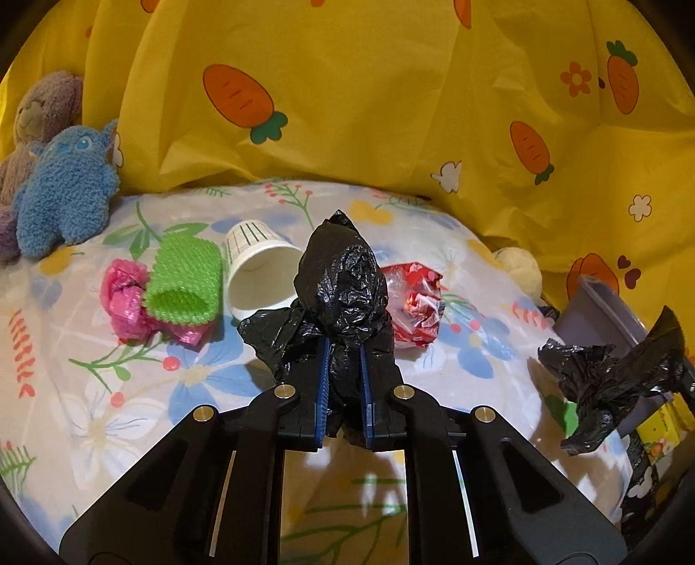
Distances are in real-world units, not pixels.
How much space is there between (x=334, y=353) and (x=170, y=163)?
0.34 meters

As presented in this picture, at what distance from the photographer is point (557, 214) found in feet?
1.54

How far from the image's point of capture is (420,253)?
0.31 meters

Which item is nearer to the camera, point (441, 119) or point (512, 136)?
point (441, 119)

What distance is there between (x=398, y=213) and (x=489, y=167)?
0.24m

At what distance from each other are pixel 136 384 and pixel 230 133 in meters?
0.37

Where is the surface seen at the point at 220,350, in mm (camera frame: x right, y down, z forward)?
(-90, 54, 172)

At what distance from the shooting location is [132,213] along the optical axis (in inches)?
10.40

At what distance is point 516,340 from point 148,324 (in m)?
0.34

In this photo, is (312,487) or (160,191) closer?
(312,487)

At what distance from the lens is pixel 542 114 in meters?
0.34

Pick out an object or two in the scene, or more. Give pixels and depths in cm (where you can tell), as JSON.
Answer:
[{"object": "pink plastic wad", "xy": [124, 299], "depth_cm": 13.4}, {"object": "yellow carrot-print curtain", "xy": [369, 108], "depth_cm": 30.7}, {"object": "white paper cup", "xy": [256, 278], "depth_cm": 18.0}, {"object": "crumpled black plastic bag", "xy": [341, 278], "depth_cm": 11.4}, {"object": "green mesh sleeve", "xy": [185, 285]}, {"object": "red wrapper", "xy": [413, 304]}]

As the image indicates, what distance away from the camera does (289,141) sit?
37.0cm

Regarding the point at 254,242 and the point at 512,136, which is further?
the point at 512,136

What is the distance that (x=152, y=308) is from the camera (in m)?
0.14

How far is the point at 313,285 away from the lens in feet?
0.37

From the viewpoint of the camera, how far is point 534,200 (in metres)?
0.48

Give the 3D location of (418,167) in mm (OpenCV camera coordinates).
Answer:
(111, -163, 360)
